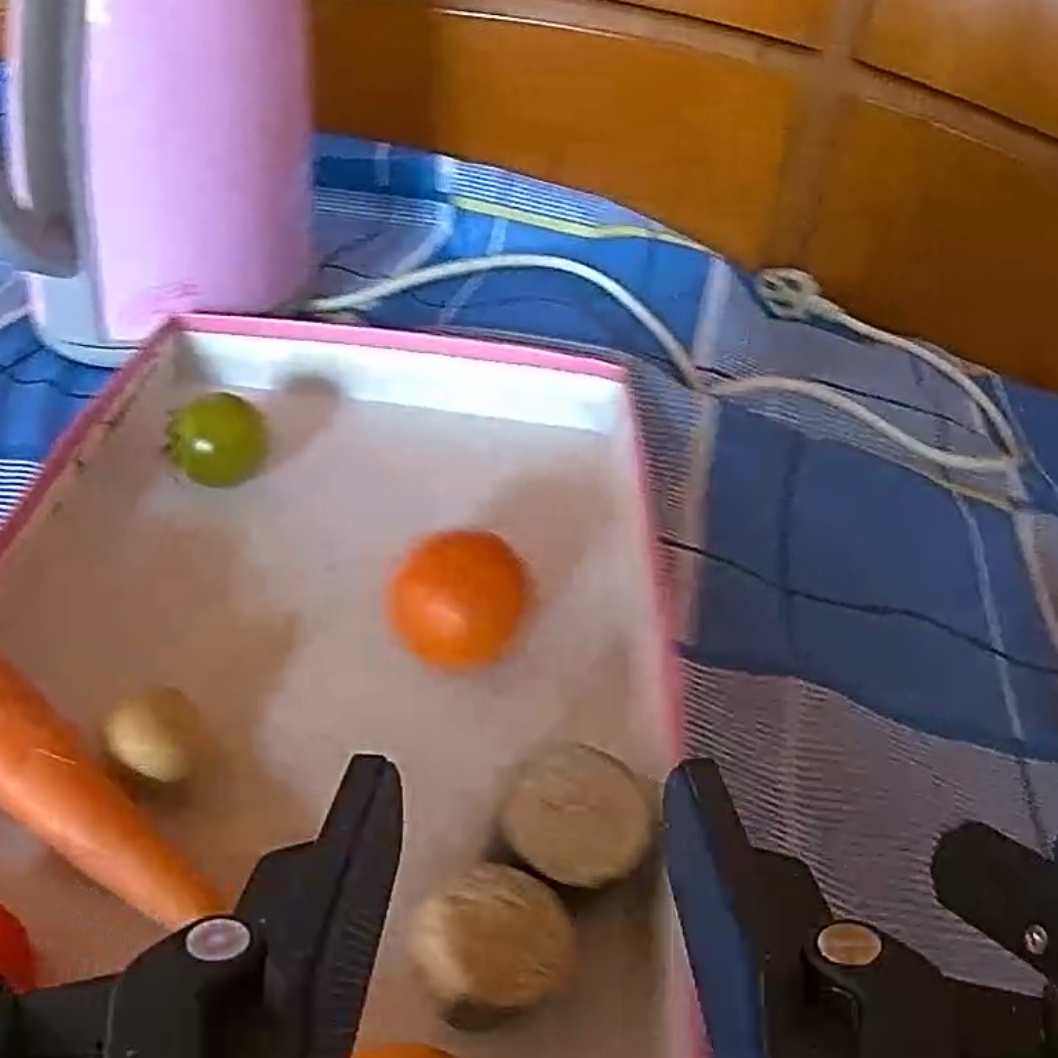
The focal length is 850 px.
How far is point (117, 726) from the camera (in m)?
0.172
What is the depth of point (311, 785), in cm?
19.6
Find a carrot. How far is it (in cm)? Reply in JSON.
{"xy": [39, 769], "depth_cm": 15.4}
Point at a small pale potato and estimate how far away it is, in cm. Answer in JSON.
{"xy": [152, 734], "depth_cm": 17.4}
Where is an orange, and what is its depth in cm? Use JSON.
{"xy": [460, 599], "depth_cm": 21.3}
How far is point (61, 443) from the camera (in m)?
0.235
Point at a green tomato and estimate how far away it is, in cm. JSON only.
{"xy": [218, 440], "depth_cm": 25.8}
